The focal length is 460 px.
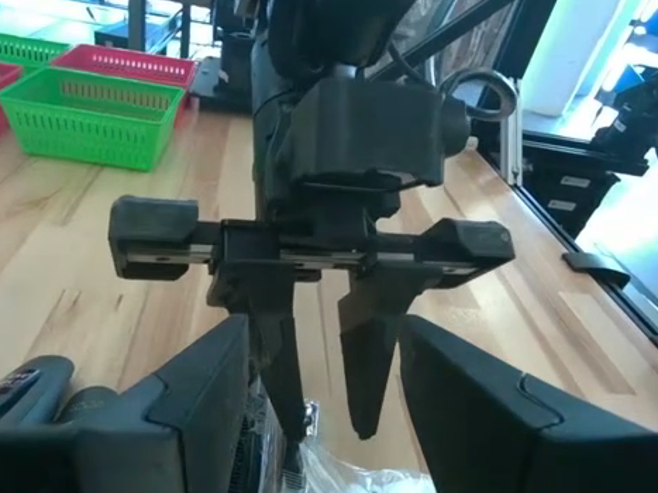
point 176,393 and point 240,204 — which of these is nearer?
point 176,393

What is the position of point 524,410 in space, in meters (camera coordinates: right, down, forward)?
(0.027, 0.023, 0.065)

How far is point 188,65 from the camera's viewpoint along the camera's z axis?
23.01 inches

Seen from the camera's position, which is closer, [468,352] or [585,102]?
[468,352]

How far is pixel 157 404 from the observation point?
0.06m

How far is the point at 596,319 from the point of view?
1.301ft

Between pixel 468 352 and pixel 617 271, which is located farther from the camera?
pixel 617 271

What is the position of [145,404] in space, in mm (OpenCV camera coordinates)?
(-25, 22, 60)

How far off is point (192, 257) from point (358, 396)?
94 mm

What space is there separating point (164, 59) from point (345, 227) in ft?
1.62

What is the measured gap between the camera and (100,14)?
11.738 ft

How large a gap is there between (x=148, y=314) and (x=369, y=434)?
16.7 centimetres

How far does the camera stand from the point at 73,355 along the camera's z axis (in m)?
0.25

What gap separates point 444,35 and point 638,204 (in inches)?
108.80

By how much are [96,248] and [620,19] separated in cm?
450.7

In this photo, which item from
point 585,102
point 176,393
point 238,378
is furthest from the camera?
point 585,102

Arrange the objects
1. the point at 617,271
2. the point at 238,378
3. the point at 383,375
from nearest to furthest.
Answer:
the point at 238,378 → the point at 383,375 → the point at 617,271

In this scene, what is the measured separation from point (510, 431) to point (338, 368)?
0.23 meters

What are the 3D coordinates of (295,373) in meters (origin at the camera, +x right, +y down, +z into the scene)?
(-0.014, 0.052, 0.185)

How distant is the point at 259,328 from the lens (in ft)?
0.60

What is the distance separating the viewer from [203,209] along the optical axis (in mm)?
405

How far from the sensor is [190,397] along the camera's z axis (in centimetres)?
6.3

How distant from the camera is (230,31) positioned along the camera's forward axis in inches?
22.60
